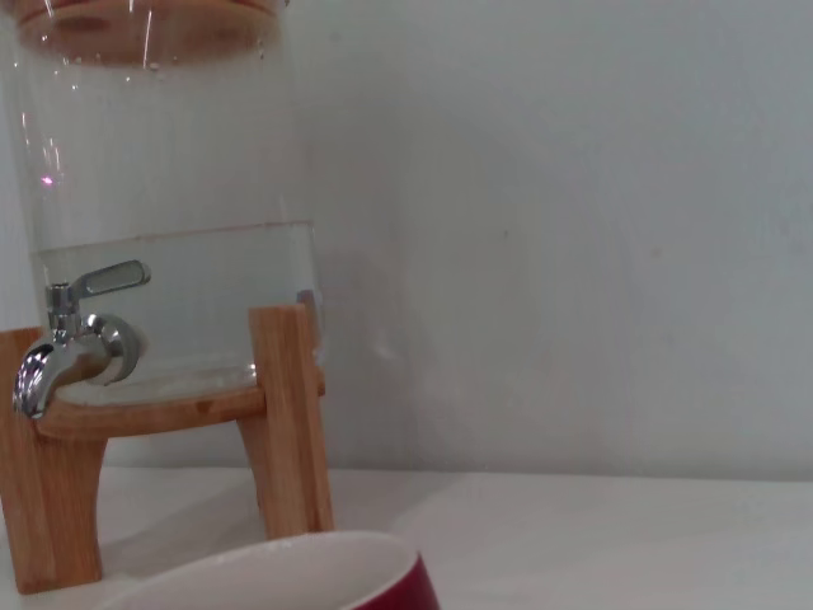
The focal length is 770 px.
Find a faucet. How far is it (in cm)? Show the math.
Location: (70, 336)
Edges: (50, 327), (139, 358)
Size in pixels = sqrt((139 - 50)^2 + (358 - 327)^2) = 94 px
True size ≈ 4.2 cm
Distance from the camera = focal length * true size / size in pixels = 770 * 4.2 / 94 = 34.4 cm
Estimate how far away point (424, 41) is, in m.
0.504
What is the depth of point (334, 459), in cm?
58.2
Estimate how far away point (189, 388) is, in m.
0.375
